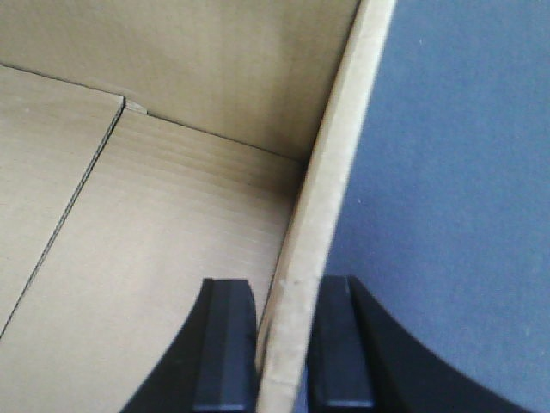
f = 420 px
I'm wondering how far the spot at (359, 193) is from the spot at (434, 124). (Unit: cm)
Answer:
approx. 12.0 centimetres
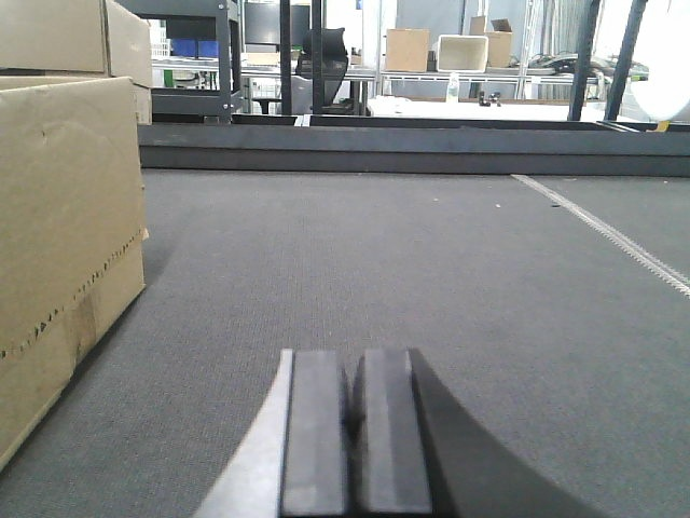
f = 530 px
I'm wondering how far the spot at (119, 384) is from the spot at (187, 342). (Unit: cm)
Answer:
approx. 6.6 centimetres
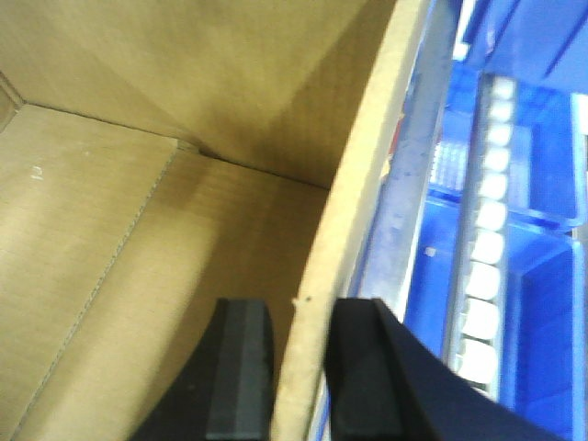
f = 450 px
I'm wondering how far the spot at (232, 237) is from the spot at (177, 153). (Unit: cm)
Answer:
approx. 7.4 centimetres
